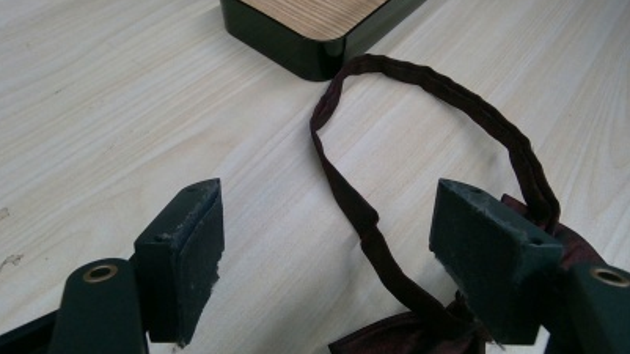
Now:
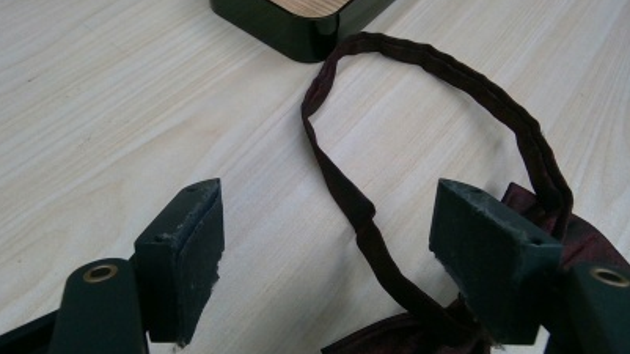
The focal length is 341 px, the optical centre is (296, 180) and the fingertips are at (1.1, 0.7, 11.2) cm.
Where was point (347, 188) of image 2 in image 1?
[352, 195]
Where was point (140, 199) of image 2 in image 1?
[159, 203]
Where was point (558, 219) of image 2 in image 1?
[547, 227]
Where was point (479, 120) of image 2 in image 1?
[475, 136]
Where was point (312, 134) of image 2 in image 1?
[320, 146]
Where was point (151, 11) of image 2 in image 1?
[170, 31]
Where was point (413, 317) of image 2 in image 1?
[415, 315]
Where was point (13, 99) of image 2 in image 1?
[41, 109]
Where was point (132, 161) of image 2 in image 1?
[152, 168]
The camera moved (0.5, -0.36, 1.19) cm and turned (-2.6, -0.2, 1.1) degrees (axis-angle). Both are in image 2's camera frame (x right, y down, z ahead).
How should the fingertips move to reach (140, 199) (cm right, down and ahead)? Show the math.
Match in image 1: (159, 203)
Lens distortion: small
With the camera's turn undone = (159, 203) rotated by (2.6, 0.2, -1.1) degrees = (161, 190)
Disparity in x = 161 - 140 = 21 px
Pixels from centre = 161 - 296 = -135 px
Depth = (focal length × move right - pixels from centre × move ahead) / disparity = (341 × 0.5 - (-135) × 1.19) / 21 = (170.5 - (-160.65)) / 21 = 331.15 / 21 = 15.8 cm
Right of the camera = (x - centre x) × depth / focal length = (140 - 296) × 15.8 / 341 = -7.2 cm
Down from the camera = (y - centre y) × depth / focal length = (199 - 180) × 15.8 / 341 = 0.9 cm
From the fingertips = (right, down, depth) - fingertips = (-7.2, 0.9, 15.8) - (1.1, 0.7, 11.2) = (-8.3, 0.2, 4.6) cm
Between the fingers? no
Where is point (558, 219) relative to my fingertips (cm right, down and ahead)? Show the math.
Match in image 1: (547, 227)
Lens distortion: small
With the camera's turn undone = (547, 227) rotated by (2.6, 0.2, -1.1) degrees = (548, 207)
Disparity in y = 207 - 219 = -12 px
Pixels from centre = 207 - 180 = 27 px
Depth = (focal length × move down - pixels from centre × move ahead) / disparity = (341 × (-0.36) - 27 × 1.19) / (-12) = (-122.76 - 32.13) / (-12) = -154.89 / (-12) = 12.9 cm
Right of the camera = (x - centre x) × depth / focal length = (558 - 296) × 12.9 / 341 = 9.9 cm
Down from the camera = (y - centre y) × depth / focal length = (219 - 180) × 12.9 / 341 = 1.5 cm
From the fingertips = (right, down, depth) - fingertips = (9.9, 1.5, 12.9) - (1.1, 0.7, 11.2) = (8.8, 0.8, 1.7) cm
Between the fingers? no
